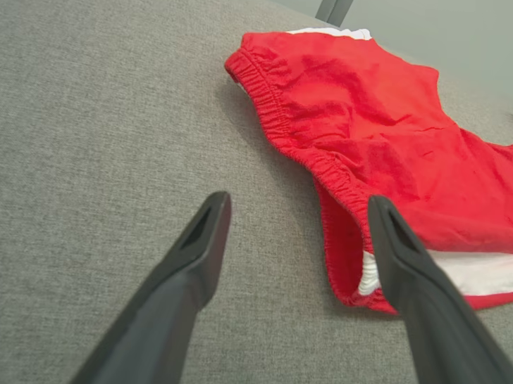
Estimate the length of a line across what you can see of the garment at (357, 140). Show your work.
Physical size: about 24.6 cm
Endpoints: (258, 33), (506, 302)
Size in pixels = sqrt((506 - 258)^2 + (302 - 33)^2) = 366 px
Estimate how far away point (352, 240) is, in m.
0.188
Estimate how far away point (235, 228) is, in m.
0.182
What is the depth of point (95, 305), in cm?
13.9
